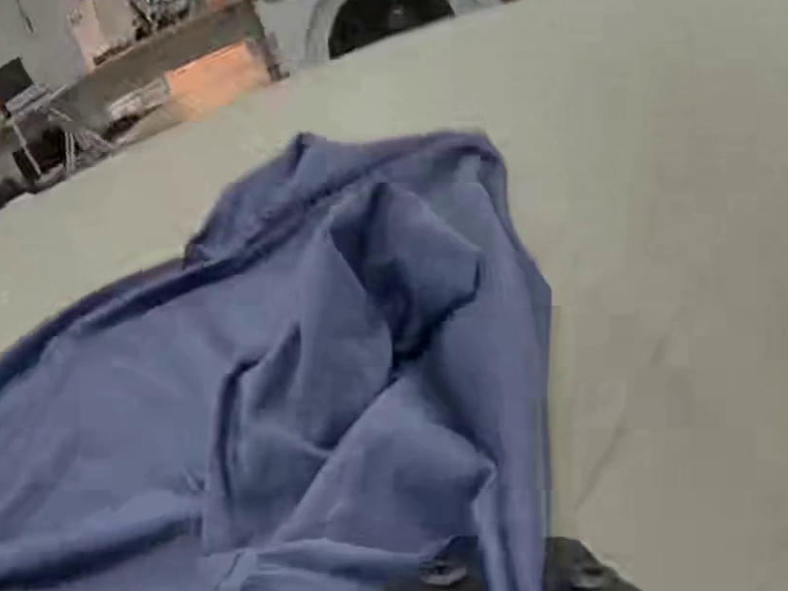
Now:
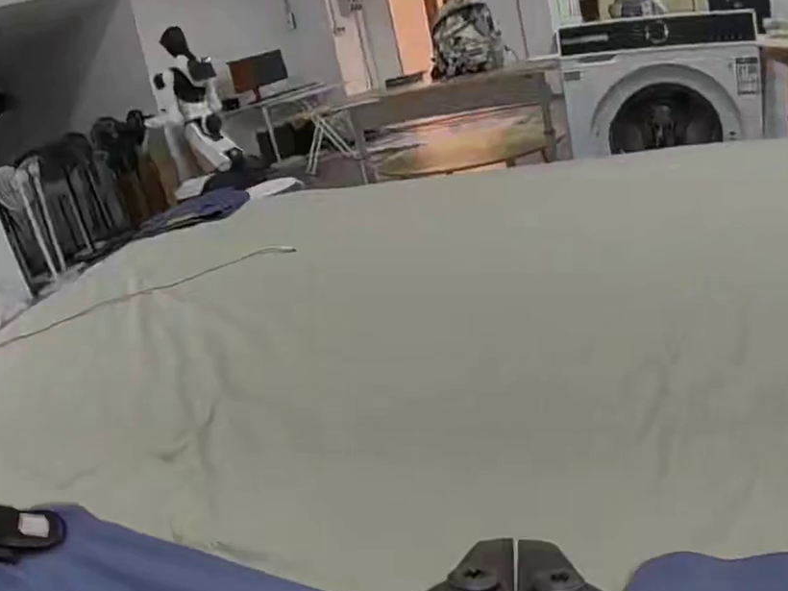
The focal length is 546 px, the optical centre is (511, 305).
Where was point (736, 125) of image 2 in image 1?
[471, 7]
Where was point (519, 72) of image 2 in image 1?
[221, 9]
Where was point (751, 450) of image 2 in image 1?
hidden
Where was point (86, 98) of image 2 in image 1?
out of view
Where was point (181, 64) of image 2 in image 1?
out of view
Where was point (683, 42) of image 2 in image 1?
out of view
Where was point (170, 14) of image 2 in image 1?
out of view
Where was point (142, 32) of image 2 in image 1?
out of view
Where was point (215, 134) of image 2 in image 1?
out of view
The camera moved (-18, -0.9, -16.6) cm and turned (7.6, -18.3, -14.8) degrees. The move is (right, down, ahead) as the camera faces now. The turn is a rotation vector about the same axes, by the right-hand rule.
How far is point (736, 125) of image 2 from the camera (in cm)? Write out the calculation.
Match in image 1: (471, 7)
Lens distortion: too large to triangulate
Depth by eye: about 148.5 cm
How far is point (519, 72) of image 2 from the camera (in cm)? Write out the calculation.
Match in image 1: (221, 9)
Lens distortion: too large to triangulate
Depth by eye: about 163.3 cm
